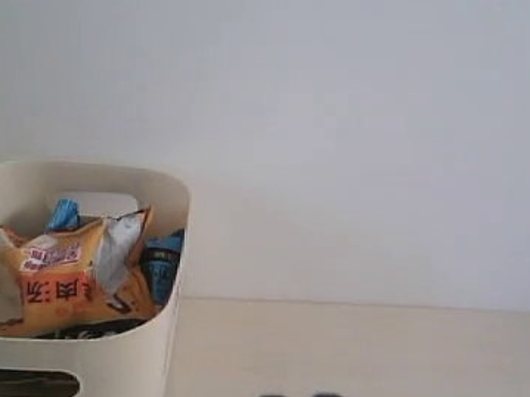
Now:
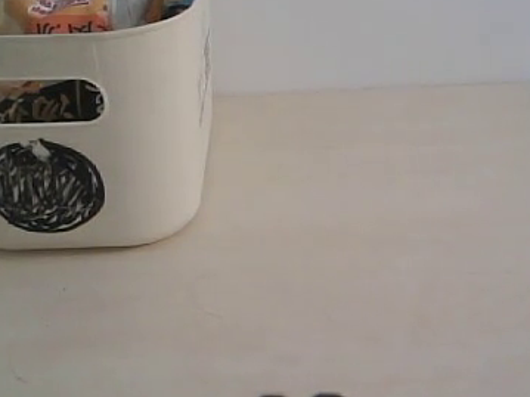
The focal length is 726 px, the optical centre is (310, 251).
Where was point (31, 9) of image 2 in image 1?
[24, 265]
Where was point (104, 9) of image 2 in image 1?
[89, 265]
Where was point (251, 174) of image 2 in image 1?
out of view
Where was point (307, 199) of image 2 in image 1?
out of view
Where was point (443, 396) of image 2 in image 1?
out of view
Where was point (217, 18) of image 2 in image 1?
[190, 238]
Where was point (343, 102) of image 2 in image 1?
[296, 318]
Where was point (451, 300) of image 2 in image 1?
out of view
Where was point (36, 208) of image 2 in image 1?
out of view
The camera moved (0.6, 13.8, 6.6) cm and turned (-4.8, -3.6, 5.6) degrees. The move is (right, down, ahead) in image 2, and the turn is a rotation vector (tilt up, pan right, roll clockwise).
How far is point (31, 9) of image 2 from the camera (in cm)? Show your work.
Same point in image 1: (24, 265)
Lens distortion: small
Without the rotation = (24, 265) rotated by (4.8, 3.6, -5.6) degrees = (75, 230)
Disparity in y = 230 - 9 = 221 px
Pixels from centre = 230 - 251 = -21 px
Depth = (focal length * move down - pixels from centre * move ahead) / disparity = (726 * 13.8 - (-21) * 6.6) / 221 = (10018.8 - (-138.6)) / 221 = 10157.4 / 221 = 46.0 cm
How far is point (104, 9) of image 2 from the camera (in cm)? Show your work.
Same point in image 1: (89, 265)
Lens distortion: small
Without the rotation = (89, 265) rotated by (4.8, 3.6, -5.6) degrees = (137, 223)
Disparity in y = 223 - 9 = 214 px
Pixels from centre = 223 - 251 = -28 px
Depth = (focal length * move down - pixels from centre * move ahead) / disparity = (726 * 13.8 - (-28) * 6.6) / 214 = (10018.8 - (-184.8)) / 214 = 10203.6 / 214 = 47.7 cm
